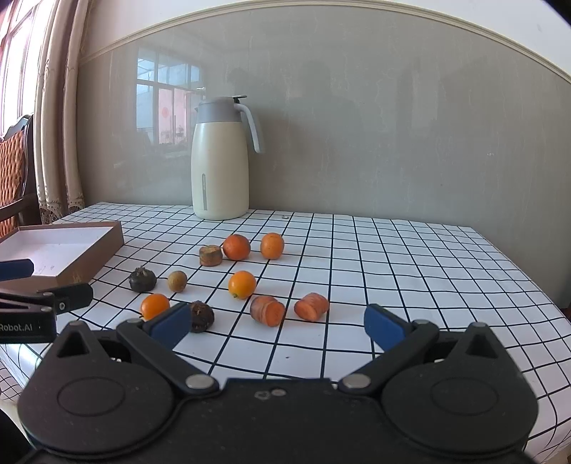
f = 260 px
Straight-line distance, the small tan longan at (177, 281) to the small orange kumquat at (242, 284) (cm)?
roughly 8.4 cm
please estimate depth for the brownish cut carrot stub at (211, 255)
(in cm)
roughly 38.1 cm
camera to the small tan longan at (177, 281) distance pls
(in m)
roughly 0.310 m
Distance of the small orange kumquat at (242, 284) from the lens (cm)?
roughly 30.2 cm
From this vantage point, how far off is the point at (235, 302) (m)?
roughly 0.307 m
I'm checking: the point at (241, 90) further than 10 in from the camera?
yes
